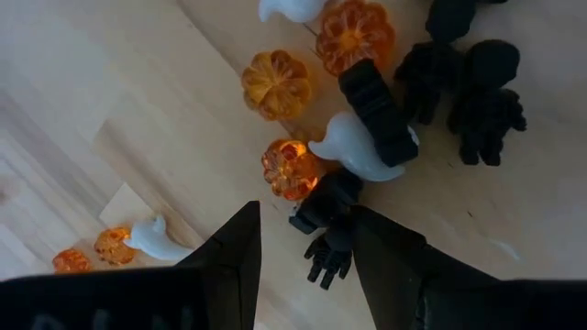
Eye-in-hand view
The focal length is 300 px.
> Current distance from fingertips to the Halloween decoration @ (292,168) in cm?
approx. 2.2 centimeters
> Along the hand's own axes, what displacement gets it to the orange bead @ (358,33) in cm?
right: 0.8 centimeters, up: 6.3 centimeters and back: 0.3 centimeters
